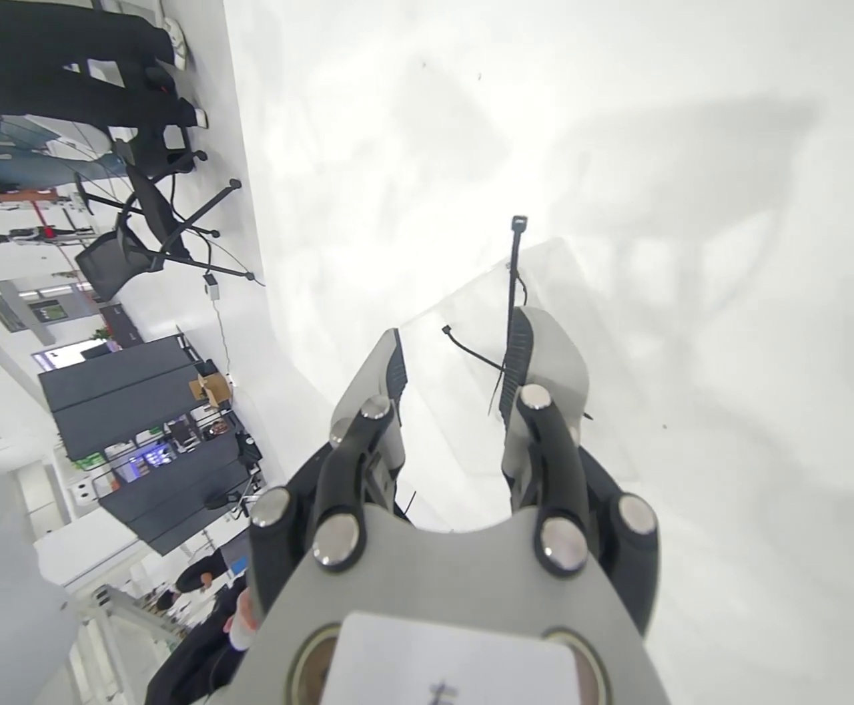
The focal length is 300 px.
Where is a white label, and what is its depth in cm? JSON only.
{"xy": [387, 661], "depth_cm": 4.4}
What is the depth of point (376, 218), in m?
0.191
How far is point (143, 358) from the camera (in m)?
3.579
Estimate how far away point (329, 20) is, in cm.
16.0
